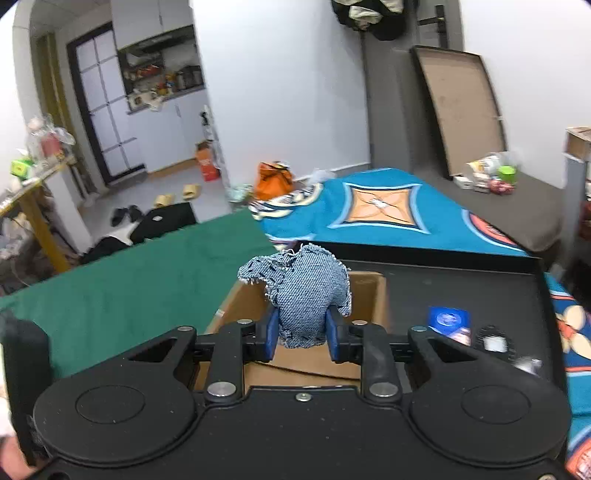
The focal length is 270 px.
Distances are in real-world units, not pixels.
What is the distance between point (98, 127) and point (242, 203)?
231.0 cm

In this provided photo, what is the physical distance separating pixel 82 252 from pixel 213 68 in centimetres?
134.3

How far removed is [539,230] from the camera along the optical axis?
431 mm

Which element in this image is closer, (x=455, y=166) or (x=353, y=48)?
(x=455, y=166)

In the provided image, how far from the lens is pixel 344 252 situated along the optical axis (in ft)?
1.38

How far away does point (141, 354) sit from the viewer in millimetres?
70

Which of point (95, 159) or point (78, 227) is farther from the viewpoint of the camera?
point (95, 159)

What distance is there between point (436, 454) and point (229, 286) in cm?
42.4

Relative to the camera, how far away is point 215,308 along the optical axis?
0.40 m

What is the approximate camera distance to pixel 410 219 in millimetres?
492

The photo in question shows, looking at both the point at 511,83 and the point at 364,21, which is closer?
the point at 511,83

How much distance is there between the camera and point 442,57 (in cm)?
61.7

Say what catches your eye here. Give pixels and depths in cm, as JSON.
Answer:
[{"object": "tall dark-framed board", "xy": [458, 111], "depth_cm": 66.5}]

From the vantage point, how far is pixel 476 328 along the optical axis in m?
0.28

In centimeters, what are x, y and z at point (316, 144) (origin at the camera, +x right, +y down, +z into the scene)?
(7.3, -56.1, 151.0)

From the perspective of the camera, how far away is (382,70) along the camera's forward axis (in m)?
1.20

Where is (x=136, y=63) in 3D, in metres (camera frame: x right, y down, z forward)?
(-1.678, -1.807, 1.947)

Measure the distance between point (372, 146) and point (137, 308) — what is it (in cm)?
156.9
